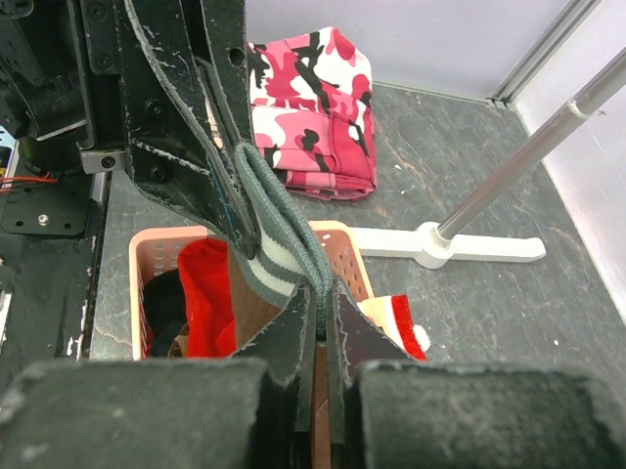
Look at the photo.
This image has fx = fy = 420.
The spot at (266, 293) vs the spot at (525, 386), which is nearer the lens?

spot at (525, 386)

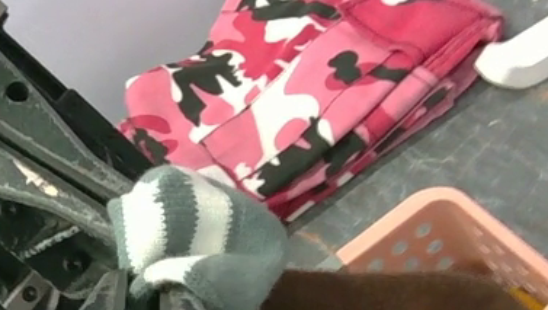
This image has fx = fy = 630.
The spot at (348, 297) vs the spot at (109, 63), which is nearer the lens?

spot at (348, 297)

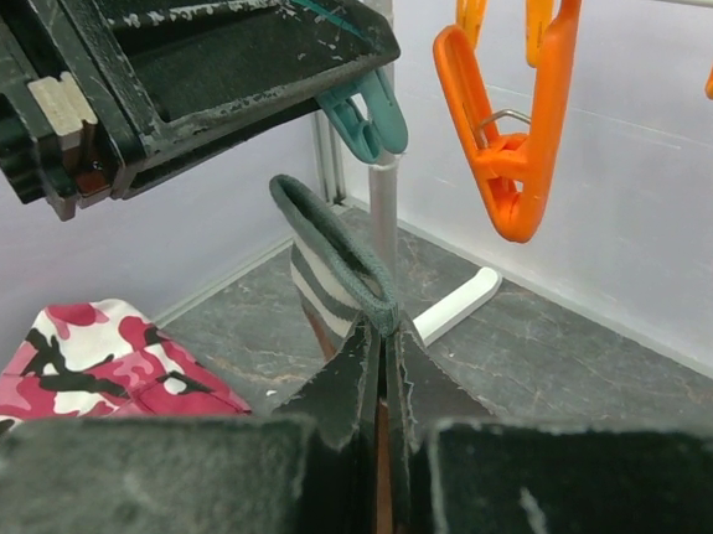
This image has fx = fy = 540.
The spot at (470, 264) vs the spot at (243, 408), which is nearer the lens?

spot at (243, 408)

